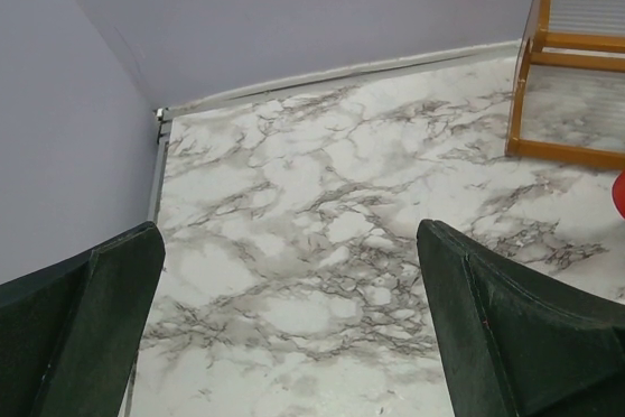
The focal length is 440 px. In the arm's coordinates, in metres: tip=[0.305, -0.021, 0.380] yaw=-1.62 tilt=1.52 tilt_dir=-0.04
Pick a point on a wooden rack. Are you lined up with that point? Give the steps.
Wooden rack: at (539, 39)
Where the gripper would land if it went straight down: (366, 408)
Error right in the image ~ 0.224 m
Error up in the image ~ 0.314 m
Image right, in the arm's axes = (cos(yaw), sin(yaw)) = (cos(-1.62), sin(-1.62)) = (-0.049, -0.999)
Image up, in the arm's axes = (-sin(yaw), cos(yaw)) = (0.999, -0.049)
Move = error right * image right + error up * image up = 0.224 * (-0.049, -0.999) + 0.314 * (0.999, -0.049) = (0.303, -0.239) m
Target = tip + move = (0.305, -0.021) + (0.303, -0.239) = (0.608, -0.260) m
Length of the move = sqrt(0.303**2 + (-0.239)**2) = 0.386 m
Lined up (within 0.02 m)? 0.386 >= 0.02, so no
